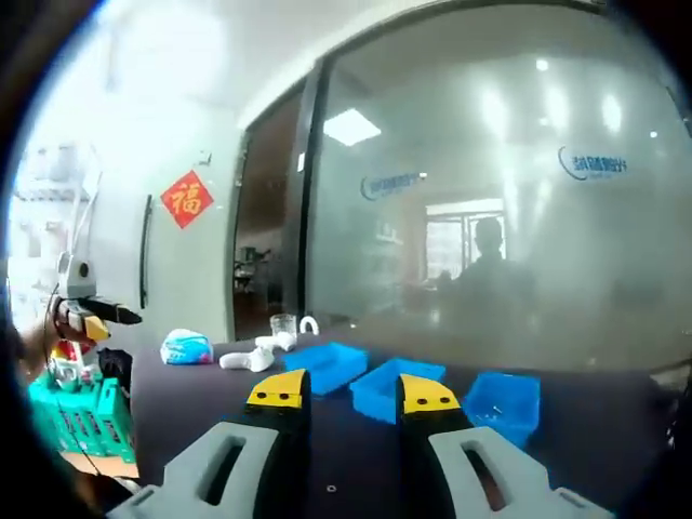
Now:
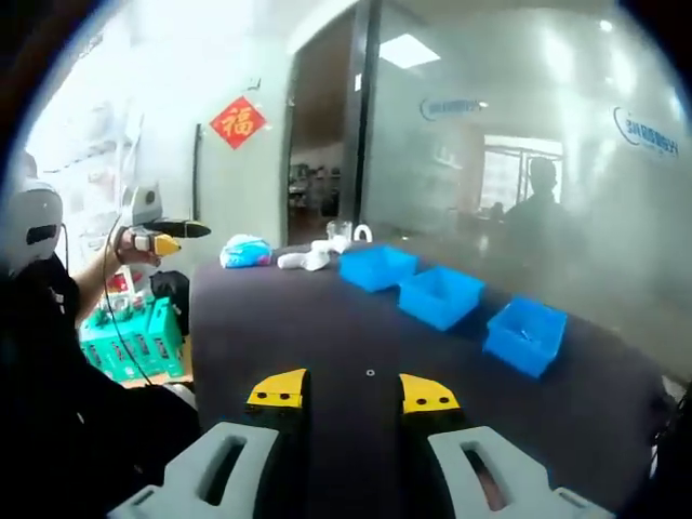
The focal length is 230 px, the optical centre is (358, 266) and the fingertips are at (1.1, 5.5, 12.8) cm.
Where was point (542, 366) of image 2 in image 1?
[525, 439]
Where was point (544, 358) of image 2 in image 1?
[526, 431]
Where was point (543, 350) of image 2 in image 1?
[523, 424]
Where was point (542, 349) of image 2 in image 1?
[522, 423]
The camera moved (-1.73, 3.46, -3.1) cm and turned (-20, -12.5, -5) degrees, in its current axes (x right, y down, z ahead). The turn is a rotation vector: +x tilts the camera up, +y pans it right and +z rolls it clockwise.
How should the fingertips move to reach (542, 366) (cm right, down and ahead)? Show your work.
Same point in image 1: (525, 439)
Lens distortion: too large to triangulate
Depth by eye ≈ 21.7 cm
Right of the camera ≈ 25.1 cm
Down from the camera ≈ 13.6 cm
Offset = (right, down, depth) - fingertips = (25.1, 13.6, 21.7) - (1.1, 5.5, 12.8) = (24.0, 8.1, 8.9) cm
Is that point where the fingertips would close? no
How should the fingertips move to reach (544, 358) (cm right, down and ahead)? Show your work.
Same point in image 1: (526, 431)
Lens distortion: too large to triangulate
Depth by eye ≈ 21.4 cm
Right of the camera ≈ 24.9 cm
Down from the camera ≈ 12.3 cm
Offset = (right, down, depth) - fingertips = (24.9, 12.3, 21.4) - (1.1, 5.5, 12.8) = (23.8, 6.8, 8.6) cm
Is that point where the fingertips would close? no
